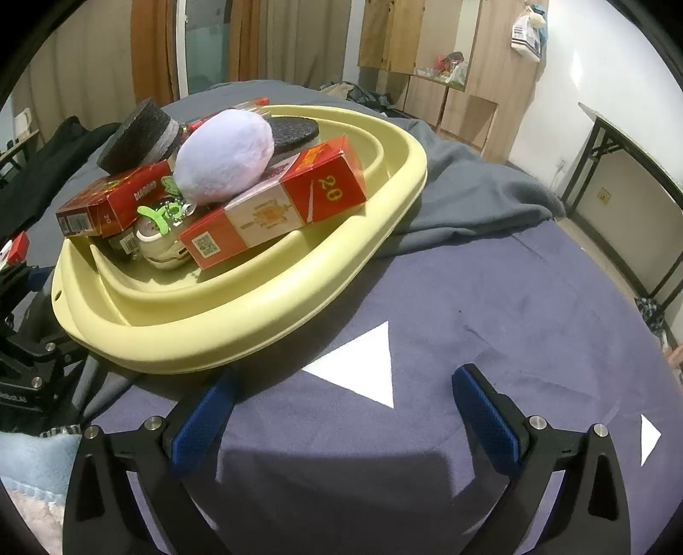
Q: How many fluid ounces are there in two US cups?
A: There are 16 US fluid ounces in two US cups.
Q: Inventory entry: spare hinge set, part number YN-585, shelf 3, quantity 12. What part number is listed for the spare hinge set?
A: The part number is YN-585.
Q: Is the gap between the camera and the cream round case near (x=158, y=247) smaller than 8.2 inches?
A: yep
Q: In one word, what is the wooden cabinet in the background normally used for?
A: Storage
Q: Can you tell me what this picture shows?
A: A pale yellow basin holding red boxes, a fluffy ball and other small items sits on a purple-grey cloth in a room, with black gripper jaws in the foreground.
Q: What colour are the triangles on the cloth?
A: The triangles are white.
